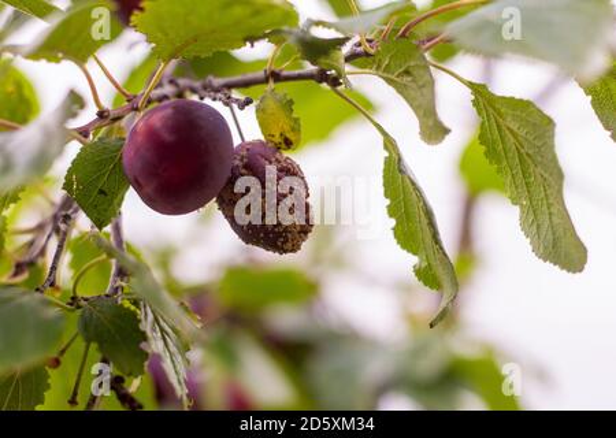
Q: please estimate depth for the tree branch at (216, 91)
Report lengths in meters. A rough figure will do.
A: roughly 0.55 m
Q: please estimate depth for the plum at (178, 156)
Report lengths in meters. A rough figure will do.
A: roughly 0.51 m
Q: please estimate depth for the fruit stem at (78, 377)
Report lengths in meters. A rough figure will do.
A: roughly 0.55 m
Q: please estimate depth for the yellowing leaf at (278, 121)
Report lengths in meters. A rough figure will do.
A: roughly 0.53 m
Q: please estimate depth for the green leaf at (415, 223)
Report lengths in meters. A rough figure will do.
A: roughly 0.53 m
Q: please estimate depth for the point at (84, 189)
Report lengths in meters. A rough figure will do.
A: roughly 0.53 m
